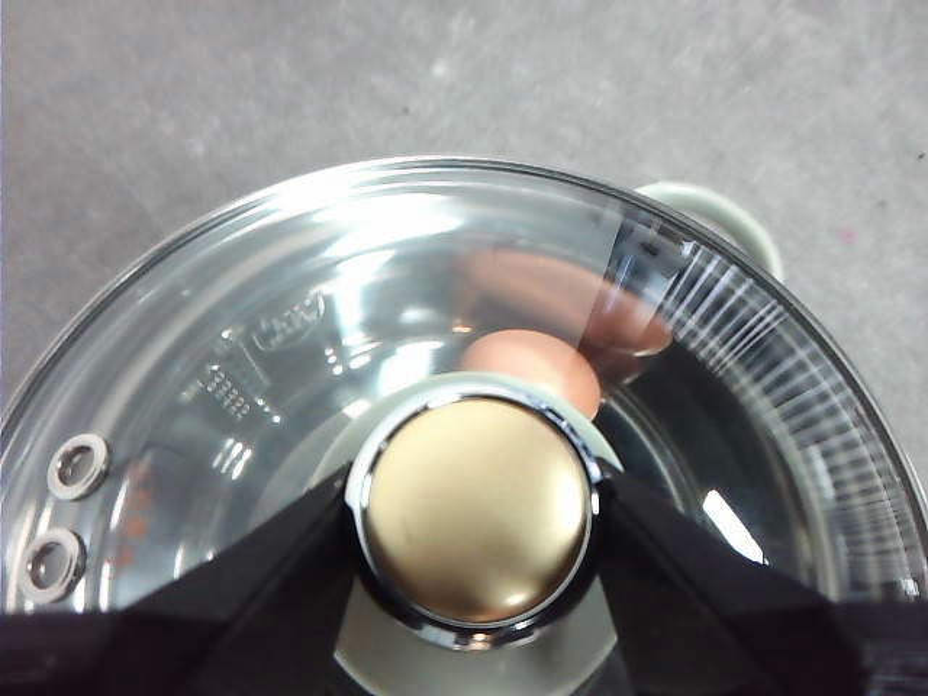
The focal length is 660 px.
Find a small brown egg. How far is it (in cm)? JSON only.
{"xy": [540, 367], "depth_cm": 21.8}
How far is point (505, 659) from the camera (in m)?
0.12
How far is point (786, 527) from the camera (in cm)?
20.5
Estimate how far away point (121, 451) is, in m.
0.19
